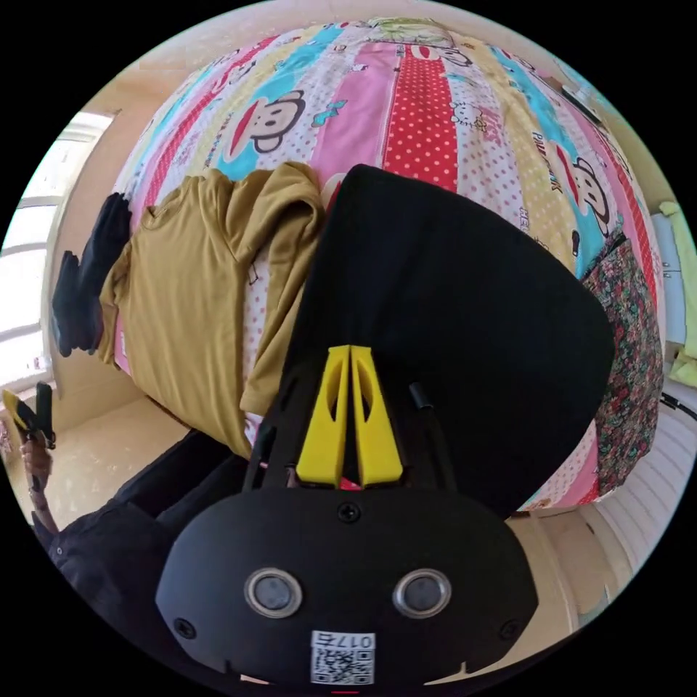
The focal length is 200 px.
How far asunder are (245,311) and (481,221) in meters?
0.330

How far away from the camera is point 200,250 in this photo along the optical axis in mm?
264

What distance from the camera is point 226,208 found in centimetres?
24.9

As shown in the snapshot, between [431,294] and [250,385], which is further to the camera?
[250,385]

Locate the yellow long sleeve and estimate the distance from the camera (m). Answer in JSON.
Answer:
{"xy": [196, 290], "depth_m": 0.283}

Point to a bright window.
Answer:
(29, 254)

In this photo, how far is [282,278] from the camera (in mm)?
272

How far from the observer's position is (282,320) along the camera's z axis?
275 millimetres

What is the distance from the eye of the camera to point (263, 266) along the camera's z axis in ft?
0.916

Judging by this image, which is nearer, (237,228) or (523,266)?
(523,266)

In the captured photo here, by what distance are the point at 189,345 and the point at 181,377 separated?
0.233 ft

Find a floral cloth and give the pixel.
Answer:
(624,348)

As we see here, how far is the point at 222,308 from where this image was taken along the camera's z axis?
29.1 centimetres

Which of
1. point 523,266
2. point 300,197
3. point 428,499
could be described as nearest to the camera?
point 428,499

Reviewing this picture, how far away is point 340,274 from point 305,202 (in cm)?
15.0

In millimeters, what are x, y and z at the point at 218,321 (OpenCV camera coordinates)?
(-219, -58, 295)

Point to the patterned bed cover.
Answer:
[421, 108]

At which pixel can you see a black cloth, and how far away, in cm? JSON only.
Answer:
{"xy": [449, 306], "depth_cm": 15.3}

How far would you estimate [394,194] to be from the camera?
14.2cm

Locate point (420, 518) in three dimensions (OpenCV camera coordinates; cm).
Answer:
(1.9, 4.2, 4.1)

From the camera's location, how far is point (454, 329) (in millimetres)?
156

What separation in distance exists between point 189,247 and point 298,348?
1.009 feet
